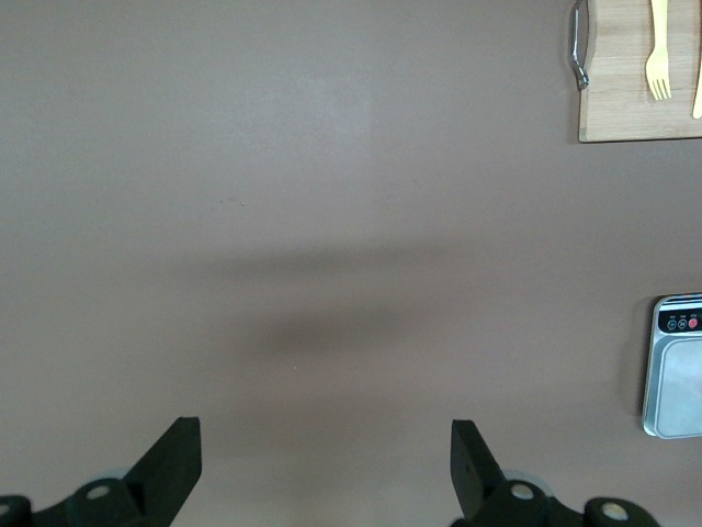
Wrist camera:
the point at (x=638, y=48) camera depth:
482 mm
the point at (x=117, y=315) depth value:
513 mm
the point at (x=293, y=107)-to-point at (x=477, y=421) depth gap:
108 mm
depth at the point at (x=321, y=217):
506 mm
the point at (x=111, y=228) camera distance:
490 mm
distance from camera to the point at (x=588, y=471):
617 mm
